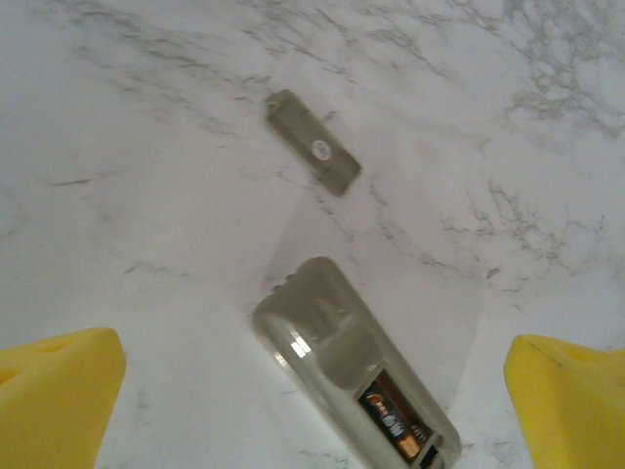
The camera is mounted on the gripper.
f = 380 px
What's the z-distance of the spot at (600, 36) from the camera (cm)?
It's roughly 36.9 centimeters from the lens.
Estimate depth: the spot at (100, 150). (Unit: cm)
I'd say 15.3 centimeters.
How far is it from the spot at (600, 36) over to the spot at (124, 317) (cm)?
My estimate is 47.4 centimeters.
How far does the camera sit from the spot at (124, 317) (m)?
0.150 meters, roughly.
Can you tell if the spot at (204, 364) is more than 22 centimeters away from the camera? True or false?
False.
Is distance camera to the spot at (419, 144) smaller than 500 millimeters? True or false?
True.
